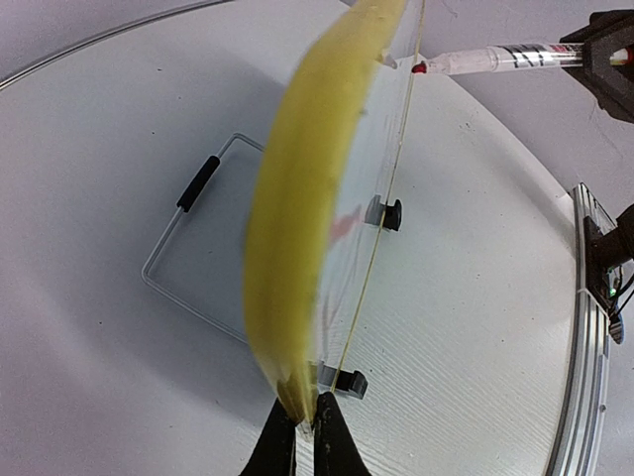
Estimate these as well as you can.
The forward distance from the fingertips along the tool axis to the marker is 5.7 centimeters.
To aim the arm at the marker, jog it 10.5 centimeters to the right and 11.1 centimeters up.
